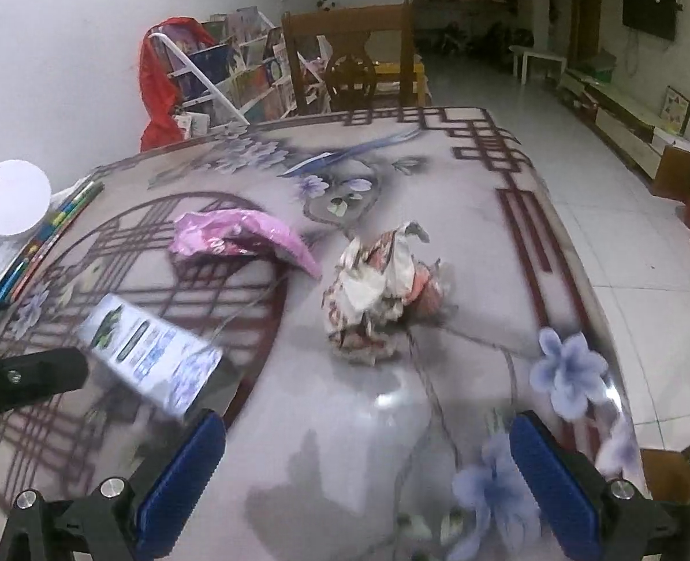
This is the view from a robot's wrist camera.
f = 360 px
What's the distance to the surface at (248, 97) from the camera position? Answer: About 112.6 cm
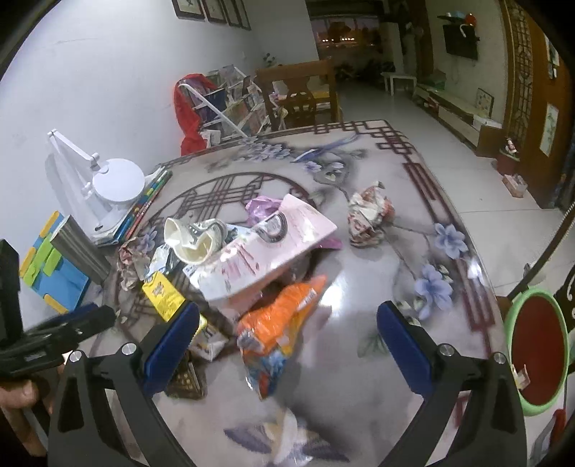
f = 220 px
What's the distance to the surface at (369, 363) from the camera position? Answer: About 19.2 cm
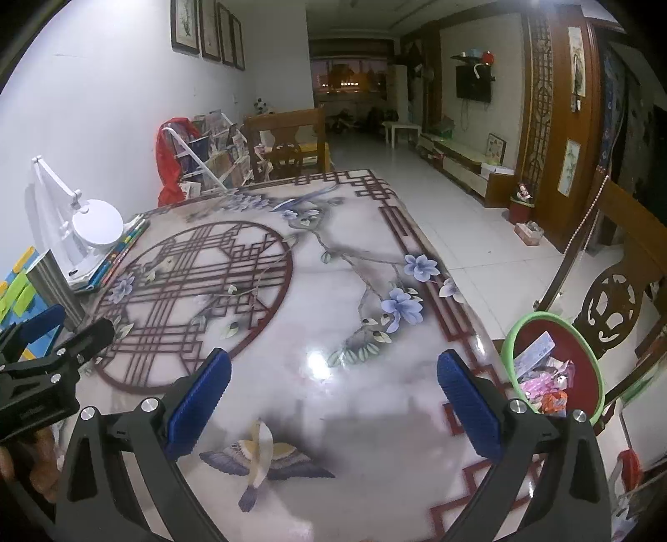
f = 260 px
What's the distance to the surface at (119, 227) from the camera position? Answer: About 47.9 cm
